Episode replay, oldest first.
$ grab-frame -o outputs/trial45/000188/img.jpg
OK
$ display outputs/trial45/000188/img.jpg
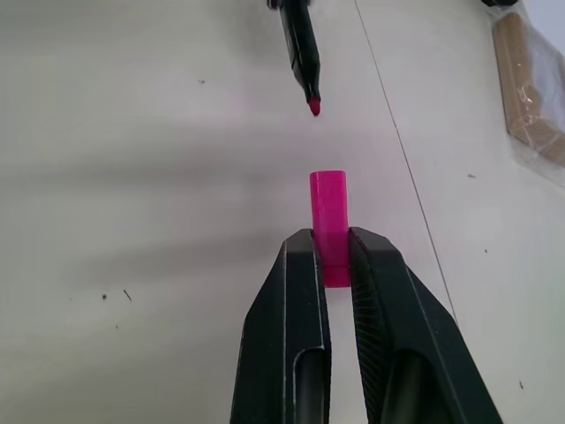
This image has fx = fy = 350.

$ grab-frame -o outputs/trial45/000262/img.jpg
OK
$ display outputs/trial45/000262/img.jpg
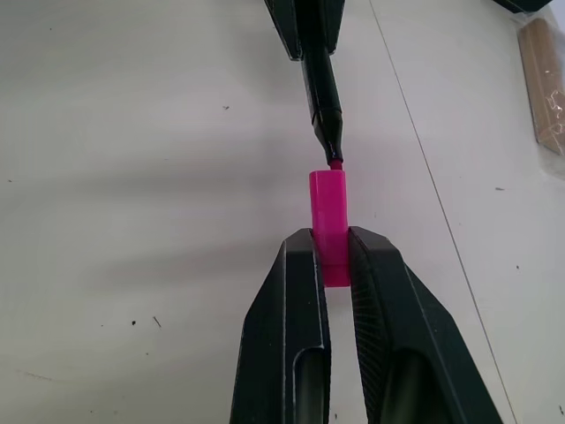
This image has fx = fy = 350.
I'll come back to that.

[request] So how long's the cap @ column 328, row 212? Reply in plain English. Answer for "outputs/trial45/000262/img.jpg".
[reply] About 3.3 centimetres.
